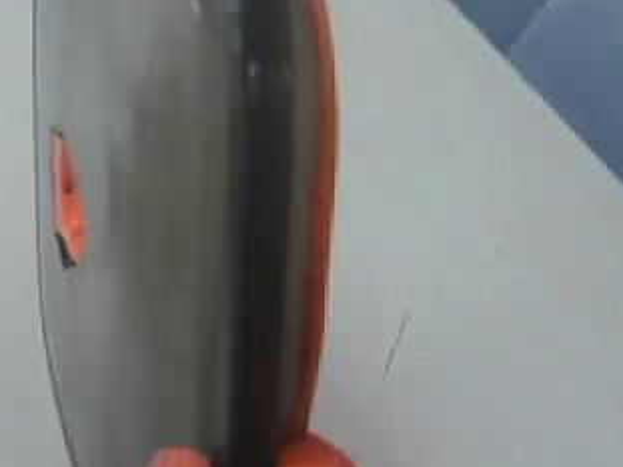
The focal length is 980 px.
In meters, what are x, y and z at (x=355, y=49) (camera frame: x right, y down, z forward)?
(0.019, -0.082, 0.445)

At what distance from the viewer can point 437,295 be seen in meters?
0.40

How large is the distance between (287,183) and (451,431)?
0.30 metres

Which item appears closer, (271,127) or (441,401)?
(271,127)

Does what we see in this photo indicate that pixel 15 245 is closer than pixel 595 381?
Yes

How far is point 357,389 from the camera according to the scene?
0.38 meters

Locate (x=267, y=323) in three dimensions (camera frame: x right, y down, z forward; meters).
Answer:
(-0.005, 0.010, 0.104)

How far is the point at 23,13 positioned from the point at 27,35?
0.037 feet

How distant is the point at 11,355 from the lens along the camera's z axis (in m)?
0.35

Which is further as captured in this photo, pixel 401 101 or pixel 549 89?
pixel 549 89

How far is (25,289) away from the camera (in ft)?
1.18

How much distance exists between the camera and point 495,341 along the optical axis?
15.85 inches

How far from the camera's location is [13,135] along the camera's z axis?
1.261 feet

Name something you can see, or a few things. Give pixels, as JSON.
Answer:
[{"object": "lid", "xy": [133, 223]}]

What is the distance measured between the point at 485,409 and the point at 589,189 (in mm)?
118

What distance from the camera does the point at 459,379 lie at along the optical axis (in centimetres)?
39.1

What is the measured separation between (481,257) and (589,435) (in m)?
0.08

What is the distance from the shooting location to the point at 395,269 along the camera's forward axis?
404mm
